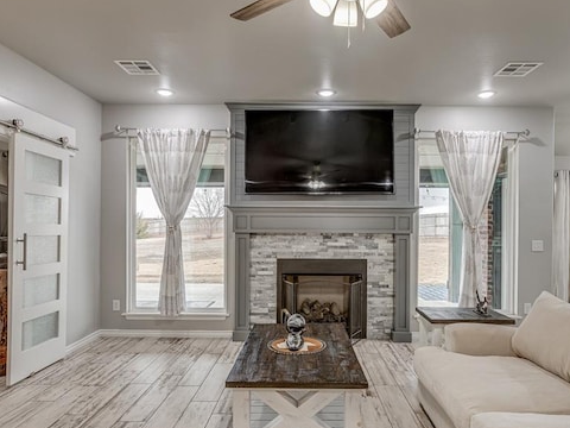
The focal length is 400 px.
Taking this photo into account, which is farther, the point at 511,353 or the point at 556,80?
the point at 556,80

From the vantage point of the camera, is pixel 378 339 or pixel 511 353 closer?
pixel 511 353

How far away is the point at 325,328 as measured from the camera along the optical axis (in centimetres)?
319

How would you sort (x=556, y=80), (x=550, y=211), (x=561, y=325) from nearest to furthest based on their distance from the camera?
(x=561, y=325), (x=556, y=80), (x=550, y=211)

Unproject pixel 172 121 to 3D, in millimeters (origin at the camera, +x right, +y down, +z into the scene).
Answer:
(-1276, -1050, 4859)

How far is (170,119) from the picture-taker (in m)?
4.86

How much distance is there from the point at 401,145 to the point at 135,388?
3.59m

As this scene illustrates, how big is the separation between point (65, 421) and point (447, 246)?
4.07 meters

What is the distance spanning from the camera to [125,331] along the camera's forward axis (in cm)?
477

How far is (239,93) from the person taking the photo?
441 centimetres

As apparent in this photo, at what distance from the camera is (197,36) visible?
125 inches

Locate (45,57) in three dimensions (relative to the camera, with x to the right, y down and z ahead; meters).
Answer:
(-2.01, -1.31, 3.70)

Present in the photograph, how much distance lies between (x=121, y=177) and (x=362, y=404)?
12.0 ft

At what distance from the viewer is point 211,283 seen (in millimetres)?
4830

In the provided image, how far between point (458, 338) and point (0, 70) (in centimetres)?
403

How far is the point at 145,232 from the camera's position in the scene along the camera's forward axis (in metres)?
4.92

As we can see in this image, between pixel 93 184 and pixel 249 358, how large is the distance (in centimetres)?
322

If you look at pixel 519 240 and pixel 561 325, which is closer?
pixel 561 325

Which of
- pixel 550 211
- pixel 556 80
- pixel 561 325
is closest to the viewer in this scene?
pixel 561 325

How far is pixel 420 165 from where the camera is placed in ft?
15.6

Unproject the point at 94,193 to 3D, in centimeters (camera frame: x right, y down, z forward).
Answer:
(-212, -22, 476)

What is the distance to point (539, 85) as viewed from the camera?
3841mm

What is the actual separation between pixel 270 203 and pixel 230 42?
72.5 inches
